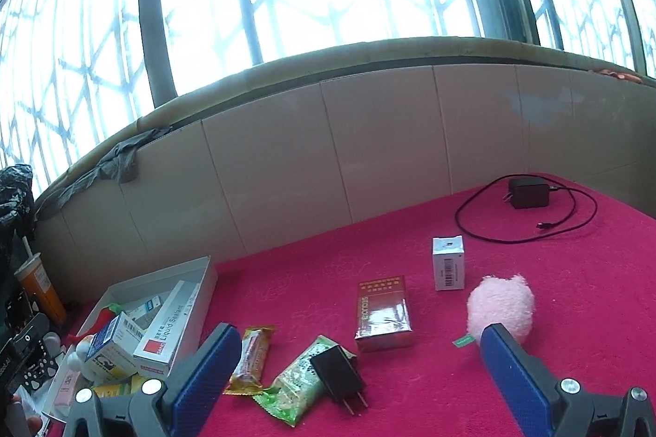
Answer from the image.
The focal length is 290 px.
Which is the far one, the green snack packet or the white box at x=448, y=263?
1. the green snack packet
2. the white box
2
Can you estimate how far the red box at x=382, y=312 is from the black plug adapter at x=338, y=375?
1. 4 cm
2. 16 cm
3. 8 cm
3
distance from camera to the red box at x=382, y=312?
1. 27 cm
2. 41 cm
3. 17 cm
1
The pink plush and the snack bar: which of them is farther from the lens?
1. the snack bar
2. the pink plush
1
Estimate the distance from the camera to the black plug adapter.
1. 11 cm
2. 3 cm
3. 6 cm
4. 21 cm
4
would the white box at x=448, y=263 be more than 2 cm across
1. No
2. Yes
2
